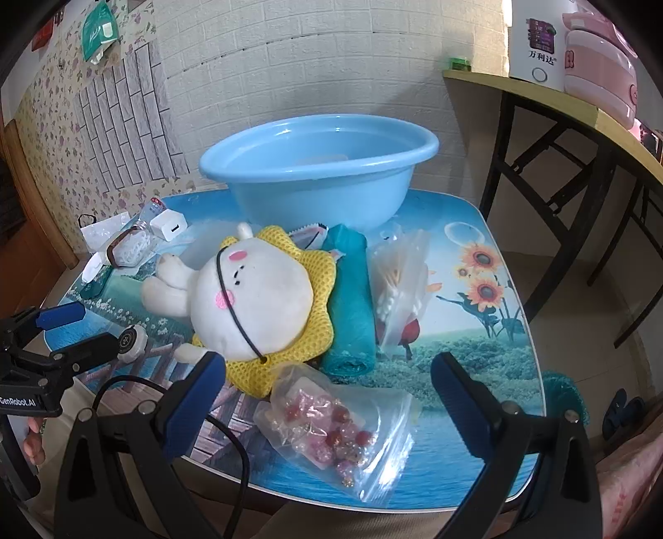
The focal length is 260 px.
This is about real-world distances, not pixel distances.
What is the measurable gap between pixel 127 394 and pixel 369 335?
0.640 feet

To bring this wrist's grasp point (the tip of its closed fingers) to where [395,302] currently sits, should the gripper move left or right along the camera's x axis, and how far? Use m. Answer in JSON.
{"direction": "right", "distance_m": 0.040}

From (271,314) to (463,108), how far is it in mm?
794

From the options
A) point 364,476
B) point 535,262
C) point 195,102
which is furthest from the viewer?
point 535,262

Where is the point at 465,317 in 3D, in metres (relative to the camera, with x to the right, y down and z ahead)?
(0.107, 0.029, 0.177)

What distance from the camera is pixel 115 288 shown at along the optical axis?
231 millimetres

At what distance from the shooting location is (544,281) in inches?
14.87

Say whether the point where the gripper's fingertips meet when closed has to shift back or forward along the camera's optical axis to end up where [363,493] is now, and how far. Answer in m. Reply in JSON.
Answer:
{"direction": "back", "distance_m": 0.030}

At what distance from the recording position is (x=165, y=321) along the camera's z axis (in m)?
0.19

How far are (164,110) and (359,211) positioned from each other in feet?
3.00

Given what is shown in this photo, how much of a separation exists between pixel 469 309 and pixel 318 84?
71.3cm

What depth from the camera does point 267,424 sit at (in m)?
0.12

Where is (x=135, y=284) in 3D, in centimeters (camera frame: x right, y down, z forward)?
(-22.4, 0.6, 23.3)

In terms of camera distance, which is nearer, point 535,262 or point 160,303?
point 160,303

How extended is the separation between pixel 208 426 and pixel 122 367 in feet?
0.36

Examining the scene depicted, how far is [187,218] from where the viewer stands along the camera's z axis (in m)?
0.33

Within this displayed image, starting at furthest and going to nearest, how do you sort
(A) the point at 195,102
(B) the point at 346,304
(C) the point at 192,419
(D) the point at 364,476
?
(A) the point at 195,102, (B) the point at 346,304, (D) the point at 364,476, (C) the point at 192,419

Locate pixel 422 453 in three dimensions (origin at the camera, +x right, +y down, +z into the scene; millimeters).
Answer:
(53, 98, 113)

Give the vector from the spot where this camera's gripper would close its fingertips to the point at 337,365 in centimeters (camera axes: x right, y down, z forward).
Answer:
(0.4, 1.2, 1.1)

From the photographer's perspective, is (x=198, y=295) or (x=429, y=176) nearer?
(x=198, y=295)

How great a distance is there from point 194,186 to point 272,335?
0.97m

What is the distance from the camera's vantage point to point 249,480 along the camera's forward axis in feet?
0.35

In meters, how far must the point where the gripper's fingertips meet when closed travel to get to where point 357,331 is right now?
0.03

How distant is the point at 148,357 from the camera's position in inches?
6.54

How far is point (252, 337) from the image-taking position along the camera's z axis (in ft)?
0.44

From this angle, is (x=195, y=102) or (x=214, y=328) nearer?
(x=214, y=328)

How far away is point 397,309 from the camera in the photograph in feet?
0.51
